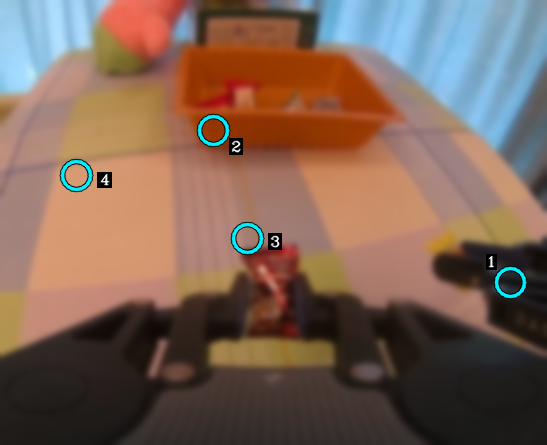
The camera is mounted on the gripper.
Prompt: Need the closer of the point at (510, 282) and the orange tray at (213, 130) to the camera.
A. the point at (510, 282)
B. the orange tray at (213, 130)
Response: A. the point at (510, 282)

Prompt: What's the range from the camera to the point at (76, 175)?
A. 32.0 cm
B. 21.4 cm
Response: A. 32.0 cm

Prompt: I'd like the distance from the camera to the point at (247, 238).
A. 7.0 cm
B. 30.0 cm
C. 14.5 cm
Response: B. 30.0 cm

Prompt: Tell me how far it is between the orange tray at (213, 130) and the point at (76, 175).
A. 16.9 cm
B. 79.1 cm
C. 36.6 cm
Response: A. 16.9 cm

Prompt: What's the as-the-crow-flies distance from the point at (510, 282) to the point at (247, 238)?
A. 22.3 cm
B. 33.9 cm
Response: A. 22.3 cm

